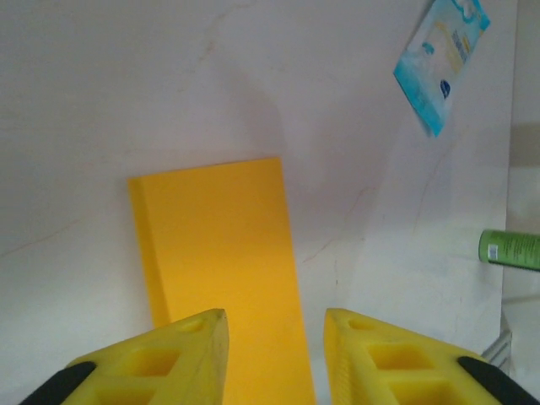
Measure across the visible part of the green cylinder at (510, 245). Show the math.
Actual span ≈ 4.6 cm
Opposite edges: (508, 265), (512, 232)
Span in pixels = √((512 - 508)² + (265 - 232)²) = 33 px
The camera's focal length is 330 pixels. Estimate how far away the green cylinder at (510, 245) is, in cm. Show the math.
Distance = focal length · actual span / span in pixels = 330 · 4.6 / 33 = 46.0 cm
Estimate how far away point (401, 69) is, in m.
0.30
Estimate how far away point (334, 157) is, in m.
0.25
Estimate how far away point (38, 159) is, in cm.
13.3
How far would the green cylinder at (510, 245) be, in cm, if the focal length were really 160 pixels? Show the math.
Distance = focal length · actual span / span in pixels = 160 · 4.6 / 33 = 22.3 cm
